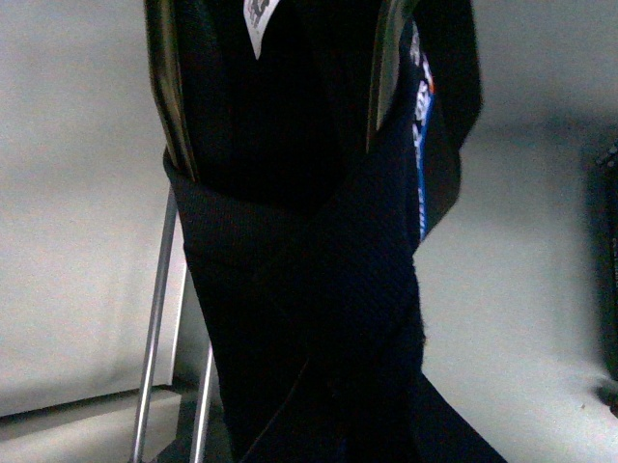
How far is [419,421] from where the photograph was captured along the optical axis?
0.061 m

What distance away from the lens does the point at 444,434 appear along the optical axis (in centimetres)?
6.0

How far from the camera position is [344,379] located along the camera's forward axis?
0.066 meters

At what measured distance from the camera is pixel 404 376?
0.067m

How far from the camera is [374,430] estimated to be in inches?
2.65

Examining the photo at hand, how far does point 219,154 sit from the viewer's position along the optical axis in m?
0.159

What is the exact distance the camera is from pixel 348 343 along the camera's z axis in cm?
7.0

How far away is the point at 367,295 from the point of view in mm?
66

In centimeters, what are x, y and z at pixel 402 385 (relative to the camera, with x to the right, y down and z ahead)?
(1.6, 2.6, 6.6)

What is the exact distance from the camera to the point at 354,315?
0.066 metres
